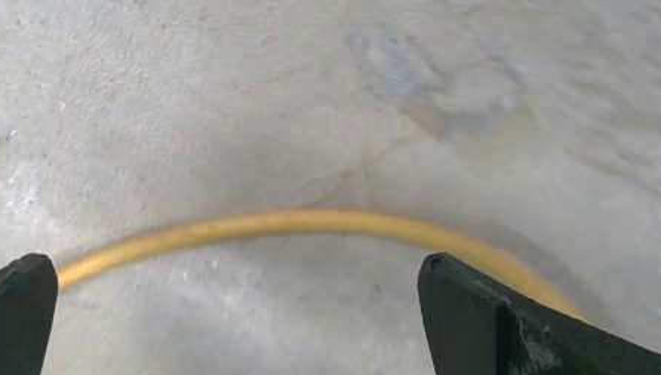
pixel x=242, y=279 depth value ... 18 cm
pixel x=535, y=359/pixel x=393, y=243 closer to camera ... Pixel x=535, y=359
straight-line distance pixel x=393, y=243 to pixel x=523, y=25 ... 6 cm
distance camera to pixel x=523, y=25 ... 17 cm
